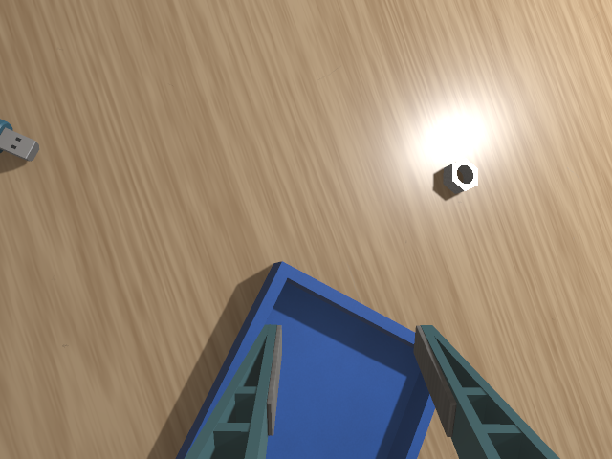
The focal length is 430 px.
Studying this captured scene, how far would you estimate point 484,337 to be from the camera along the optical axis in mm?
233

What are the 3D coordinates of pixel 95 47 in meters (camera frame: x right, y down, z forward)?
(-0.094, -0.081, 0.191)

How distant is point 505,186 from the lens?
25.0 cm

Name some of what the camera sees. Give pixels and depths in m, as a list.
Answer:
- nut (467, 174): 0.238 m

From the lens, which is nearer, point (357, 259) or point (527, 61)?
point (357, 259)

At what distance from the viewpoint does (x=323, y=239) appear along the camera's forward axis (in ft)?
0.696

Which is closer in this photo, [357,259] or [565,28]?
[357,259]

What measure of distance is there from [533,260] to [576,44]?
0.151m

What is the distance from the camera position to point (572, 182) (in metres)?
0.266

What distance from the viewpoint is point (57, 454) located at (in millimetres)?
168

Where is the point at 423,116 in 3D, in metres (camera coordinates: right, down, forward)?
(0.065, -0.063, 0.239)

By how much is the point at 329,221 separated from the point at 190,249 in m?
0.068

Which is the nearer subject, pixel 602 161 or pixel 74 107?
pixel 74 107

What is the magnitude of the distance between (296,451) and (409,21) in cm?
23.3

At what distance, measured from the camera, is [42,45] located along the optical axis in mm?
185

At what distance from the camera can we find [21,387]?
6.57 inches

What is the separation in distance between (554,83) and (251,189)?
0.684 feet

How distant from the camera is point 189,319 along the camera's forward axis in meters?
0.189
